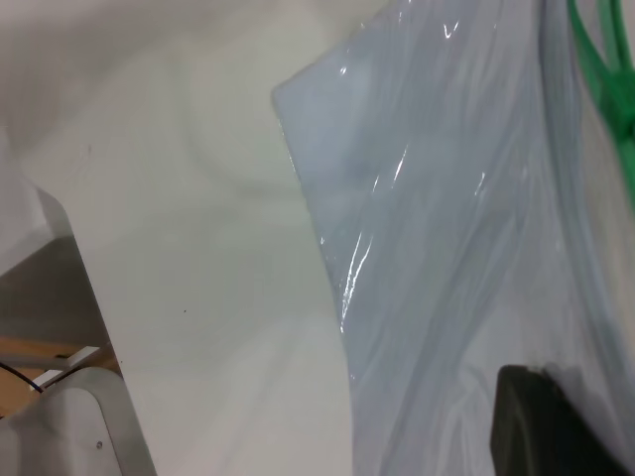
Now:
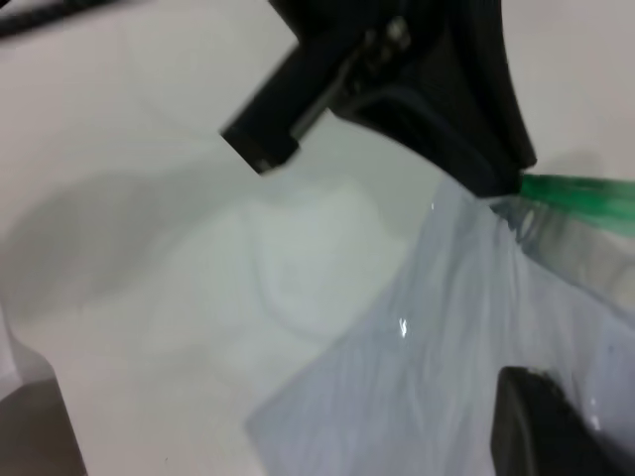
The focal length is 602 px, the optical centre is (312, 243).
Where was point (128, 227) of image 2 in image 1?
[139, 48]
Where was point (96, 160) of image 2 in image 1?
out of view
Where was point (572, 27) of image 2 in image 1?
out of view
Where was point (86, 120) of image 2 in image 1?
out of view
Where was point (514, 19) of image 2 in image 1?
out of view
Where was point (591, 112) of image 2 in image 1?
out of view
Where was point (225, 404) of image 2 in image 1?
[248, 248]
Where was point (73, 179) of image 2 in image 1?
out of view
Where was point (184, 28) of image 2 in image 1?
out of view
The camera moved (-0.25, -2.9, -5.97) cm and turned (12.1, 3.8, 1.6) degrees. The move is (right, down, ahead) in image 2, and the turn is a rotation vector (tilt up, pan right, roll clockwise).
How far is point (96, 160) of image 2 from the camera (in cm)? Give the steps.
Match in image 1: out of view, so can't triangulate
Depth by eye ≈ 54.5 cm
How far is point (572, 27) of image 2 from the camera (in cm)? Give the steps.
Match in image 1: out of view, so can't triangulate
Depth by eye ≈ 43.8 cm
